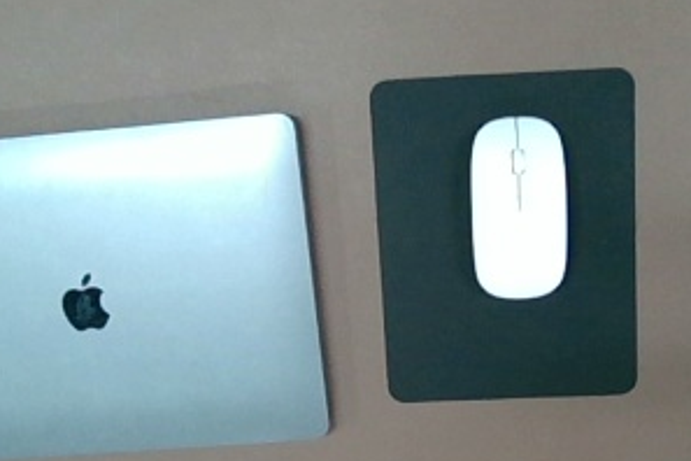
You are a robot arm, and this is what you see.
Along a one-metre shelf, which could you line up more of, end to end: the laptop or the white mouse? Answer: The white mouse
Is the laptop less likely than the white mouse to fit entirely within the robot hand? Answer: Yes
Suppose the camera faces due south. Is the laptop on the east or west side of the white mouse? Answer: East
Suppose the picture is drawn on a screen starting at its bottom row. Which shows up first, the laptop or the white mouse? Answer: The laptop
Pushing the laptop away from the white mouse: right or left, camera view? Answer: Left
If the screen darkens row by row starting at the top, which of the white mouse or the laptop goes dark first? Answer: The white mouse
